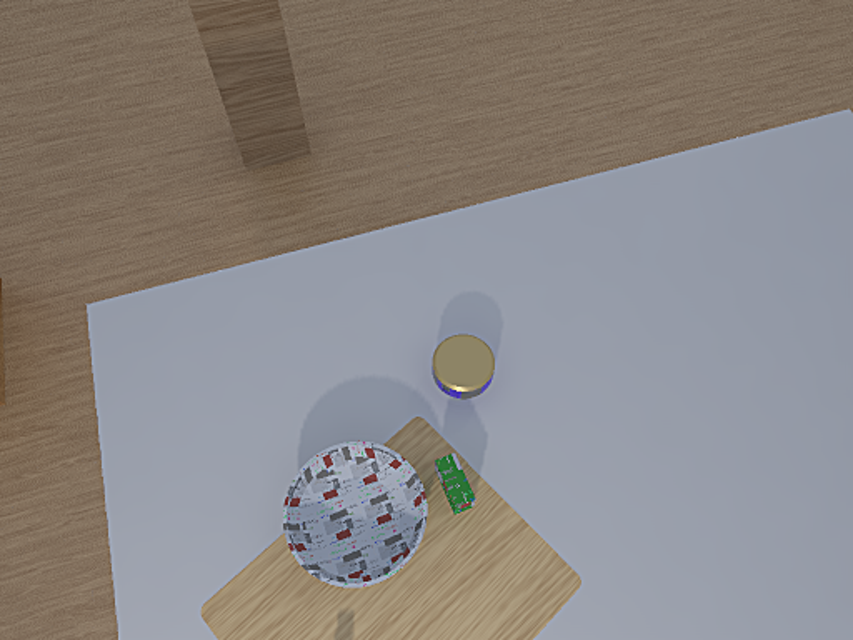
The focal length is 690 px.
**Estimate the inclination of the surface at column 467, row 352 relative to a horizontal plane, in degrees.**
0

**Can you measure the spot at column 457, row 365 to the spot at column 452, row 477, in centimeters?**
15.4

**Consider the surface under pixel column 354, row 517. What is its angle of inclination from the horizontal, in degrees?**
0

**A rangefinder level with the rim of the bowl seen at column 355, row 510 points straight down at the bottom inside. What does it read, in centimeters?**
4.1

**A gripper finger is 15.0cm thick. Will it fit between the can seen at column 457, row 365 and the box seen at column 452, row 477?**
No.

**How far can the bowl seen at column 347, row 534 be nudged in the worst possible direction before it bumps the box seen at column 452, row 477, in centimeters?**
2.7

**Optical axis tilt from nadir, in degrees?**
28

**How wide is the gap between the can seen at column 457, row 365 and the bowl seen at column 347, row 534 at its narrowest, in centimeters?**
11.5

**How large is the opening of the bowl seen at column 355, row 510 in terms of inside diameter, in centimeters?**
16.3

